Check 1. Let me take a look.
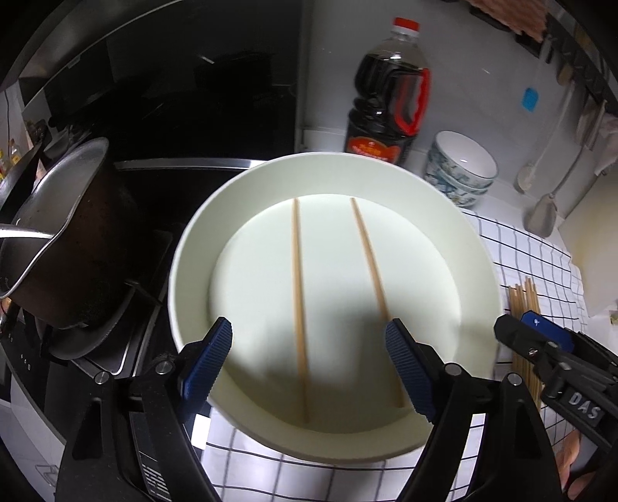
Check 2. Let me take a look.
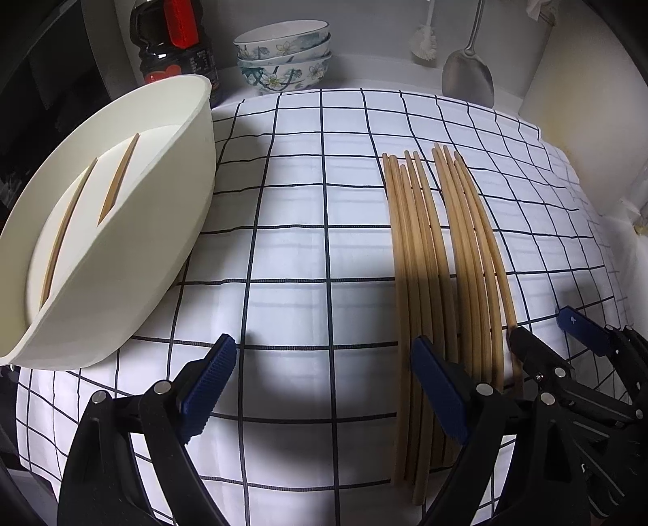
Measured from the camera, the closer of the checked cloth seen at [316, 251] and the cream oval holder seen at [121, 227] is the cream oval holder.
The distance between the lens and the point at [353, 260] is 152 mm.
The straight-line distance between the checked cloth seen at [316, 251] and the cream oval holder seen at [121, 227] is 110 mm.
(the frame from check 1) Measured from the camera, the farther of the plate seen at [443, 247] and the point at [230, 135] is the point at [230, 135].
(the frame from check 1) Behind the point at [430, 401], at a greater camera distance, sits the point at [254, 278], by 164 mm.
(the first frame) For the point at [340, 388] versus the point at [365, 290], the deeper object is the point at [365, 290].
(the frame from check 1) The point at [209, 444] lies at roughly 146 mm from the camera.
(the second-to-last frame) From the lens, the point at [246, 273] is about 227 mm away.
